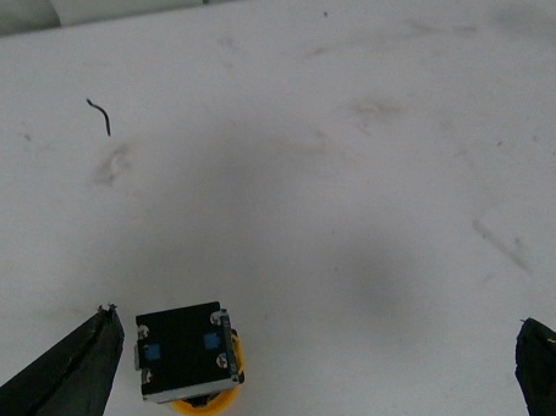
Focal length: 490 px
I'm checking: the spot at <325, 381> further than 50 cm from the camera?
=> No.
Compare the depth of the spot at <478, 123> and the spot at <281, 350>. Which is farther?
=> spot at <478, 123>
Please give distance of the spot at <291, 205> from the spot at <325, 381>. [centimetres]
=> 10.2
